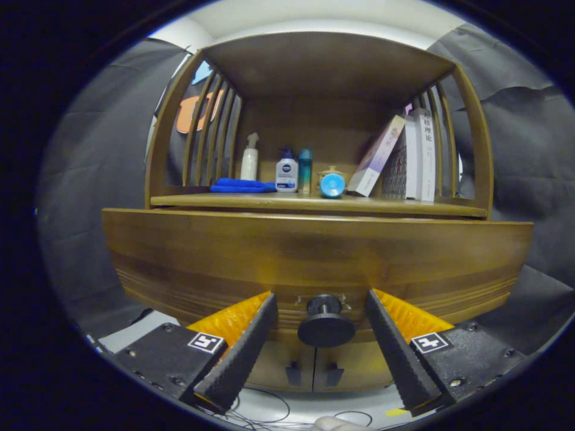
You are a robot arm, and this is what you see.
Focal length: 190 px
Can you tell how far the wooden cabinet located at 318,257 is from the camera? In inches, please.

5.3 in

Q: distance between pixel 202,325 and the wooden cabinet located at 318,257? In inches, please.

3.9 in

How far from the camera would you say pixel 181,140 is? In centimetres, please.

90.5 cm

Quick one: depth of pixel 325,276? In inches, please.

5.4 in

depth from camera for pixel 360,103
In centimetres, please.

49.4 cm

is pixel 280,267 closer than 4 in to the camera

no

